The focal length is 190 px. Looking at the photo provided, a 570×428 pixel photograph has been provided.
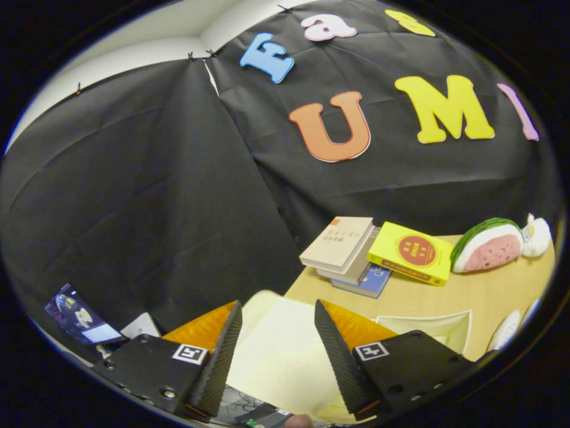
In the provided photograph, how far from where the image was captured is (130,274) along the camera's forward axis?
0.580 metres

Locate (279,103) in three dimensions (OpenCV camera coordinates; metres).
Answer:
(-0.024, -0.613, 0.775)

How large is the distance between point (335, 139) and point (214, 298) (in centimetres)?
100.0

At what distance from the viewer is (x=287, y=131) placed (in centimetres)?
82.7

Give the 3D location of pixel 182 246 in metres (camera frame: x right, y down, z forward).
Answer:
(-0.446, 0.163, 0.740)

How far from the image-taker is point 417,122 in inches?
19.45

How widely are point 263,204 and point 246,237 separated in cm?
21.0

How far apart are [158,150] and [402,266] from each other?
3.305ft

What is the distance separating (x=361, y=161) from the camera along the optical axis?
70.8 cm

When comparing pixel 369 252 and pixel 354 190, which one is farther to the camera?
pixel 354 190

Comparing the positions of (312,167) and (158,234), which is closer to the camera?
(158,234)

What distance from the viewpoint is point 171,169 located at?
0.695 metres

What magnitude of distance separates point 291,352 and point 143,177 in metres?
0.879

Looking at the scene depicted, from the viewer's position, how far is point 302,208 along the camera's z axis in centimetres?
99.1

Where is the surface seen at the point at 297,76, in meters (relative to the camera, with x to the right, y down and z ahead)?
(0.062, -0.718, 0.644)

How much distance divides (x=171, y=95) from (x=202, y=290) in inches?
43.80

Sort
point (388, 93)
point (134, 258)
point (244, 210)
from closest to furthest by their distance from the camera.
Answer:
point (388, 93) → point (134, 258) → point (244, 210)

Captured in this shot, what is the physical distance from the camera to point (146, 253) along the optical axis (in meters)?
0.636

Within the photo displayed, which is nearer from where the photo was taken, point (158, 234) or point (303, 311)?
point (303, 311)

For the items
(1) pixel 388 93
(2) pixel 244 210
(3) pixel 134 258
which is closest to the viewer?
(1) pixel 388 93

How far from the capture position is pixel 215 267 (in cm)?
82.2

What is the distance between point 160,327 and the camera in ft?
2.069

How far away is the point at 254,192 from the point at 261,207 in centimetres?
9.4
